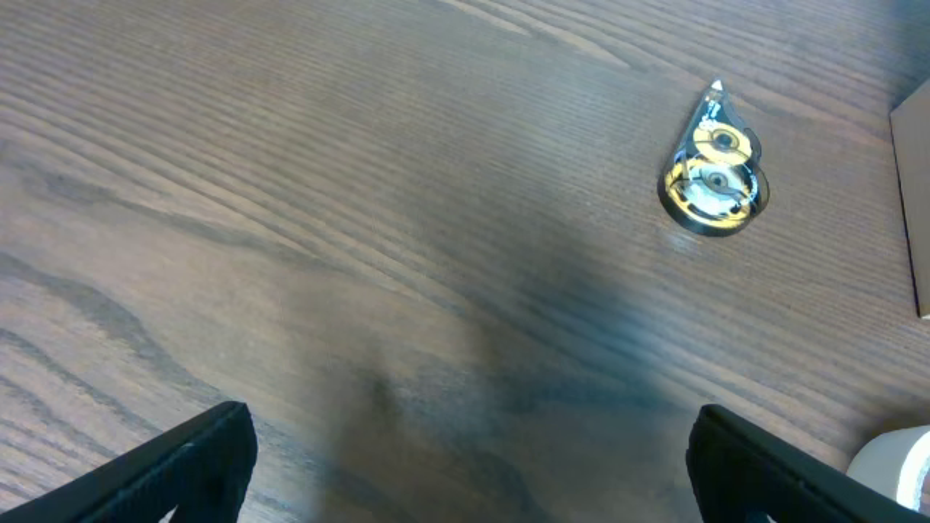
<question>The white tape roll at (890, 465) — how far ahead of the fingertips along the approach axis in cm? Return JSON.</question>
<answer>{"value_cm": 4.0}</answer>
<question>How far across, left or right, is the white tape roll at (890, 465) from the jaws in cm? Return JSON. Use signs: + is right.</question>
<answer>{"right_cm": 14.1}</answer>
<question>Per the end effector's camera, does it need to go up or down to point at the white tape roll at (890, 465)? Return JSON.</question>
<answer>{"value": "down"}</answer>
